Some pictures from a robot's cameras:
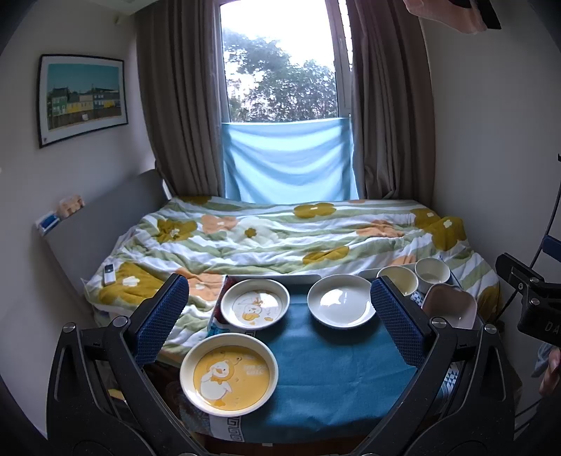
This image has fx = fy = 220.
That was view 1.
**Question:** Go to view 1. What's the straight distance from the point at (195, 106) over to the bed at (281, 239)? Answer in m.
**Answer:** Around 1.007 meters.

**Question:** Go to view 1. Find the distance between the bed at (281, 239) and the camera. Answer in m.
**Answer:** Around 1.202 meters.

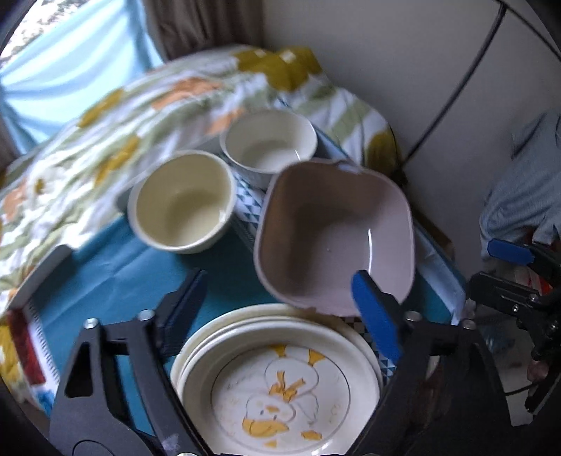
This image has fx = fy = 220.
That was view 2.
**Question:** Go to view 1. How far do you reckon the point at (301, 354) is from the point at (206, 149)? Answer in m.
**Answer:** Around 1.333 meters.

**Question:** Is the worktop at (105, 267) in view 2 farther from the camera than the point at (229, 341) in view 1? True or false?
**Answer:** False.

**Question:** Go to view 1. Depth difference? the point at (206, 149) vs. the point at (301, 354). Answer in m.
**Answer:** Around 0.955 meters.

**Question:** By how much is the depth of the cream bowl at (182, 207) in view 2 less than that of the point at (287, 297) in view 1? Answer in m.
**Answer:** 0.276 meters.

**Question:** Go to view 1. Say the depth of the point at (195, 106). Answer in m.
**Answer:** Around 1.189 meters.

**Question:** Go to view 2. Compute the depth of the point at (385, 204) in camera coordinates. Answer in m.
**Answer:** Around 0.235 meters.

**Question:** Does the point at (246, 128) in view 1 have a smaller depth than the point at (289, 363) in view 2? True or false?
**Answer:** False.

